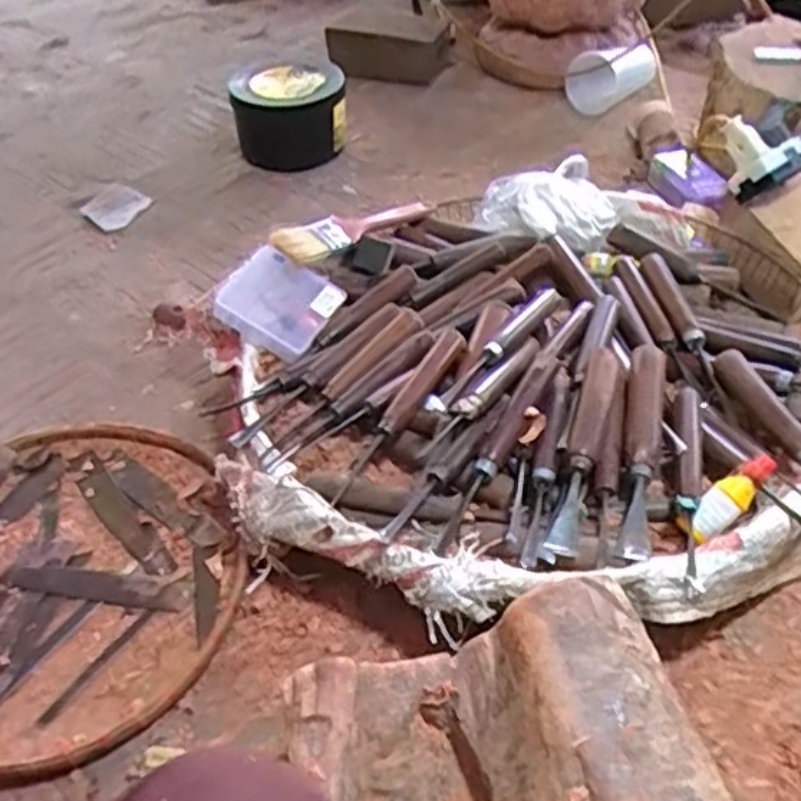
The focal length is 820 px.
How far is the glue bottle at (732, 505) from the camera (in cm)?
54.6
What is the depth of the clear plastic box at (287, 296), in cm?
72.7
